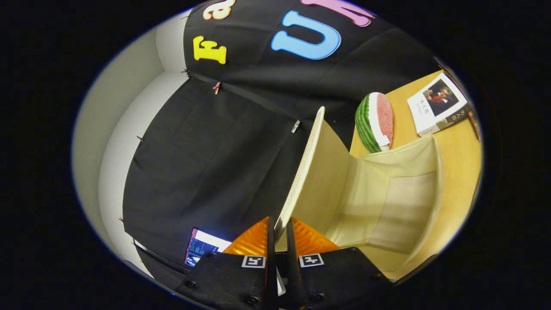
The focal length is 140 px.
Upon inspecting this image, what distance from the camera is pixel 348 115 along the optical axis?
0.829 meters

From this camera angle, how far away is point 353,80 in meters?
0.569

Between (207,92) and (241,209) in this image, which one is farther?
(207,92)

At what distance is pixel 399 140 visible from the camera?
0.364 meters

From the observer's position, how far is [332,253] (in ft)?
0.206

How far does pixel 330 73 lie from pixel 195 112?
1.037 meters

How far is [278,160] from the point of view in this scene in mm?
963

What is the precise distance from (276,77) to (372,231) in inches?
40.36

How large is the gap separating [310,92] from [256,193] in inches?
32.87

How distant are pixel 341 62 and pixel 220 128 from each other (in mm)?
932

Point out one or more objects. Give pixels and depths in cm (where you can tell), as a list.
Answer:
- black cloth wall [206,163]: 88.5 cm
- watermelon slice [375,122]: 36.8 cm
- storage box [404,202]
- pale wall [99,142]
- white book [437,105]
- lit screen [202,250]

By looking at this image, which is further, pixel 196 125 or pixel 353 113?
pixel 196 125

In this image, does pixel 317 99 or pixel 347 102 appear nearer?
pixel 347 102

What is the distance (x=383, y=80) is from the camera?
458 millimetres

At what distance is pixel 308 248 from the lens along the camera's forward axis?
0.262 feet

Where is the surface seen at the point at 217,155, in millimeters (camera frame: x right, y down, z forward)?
(-433, -43, 908)

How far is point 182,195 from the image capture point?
0.802 m

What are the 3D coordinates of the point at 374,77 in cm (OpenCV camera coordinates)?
(48.7, -49.1, 47.7)
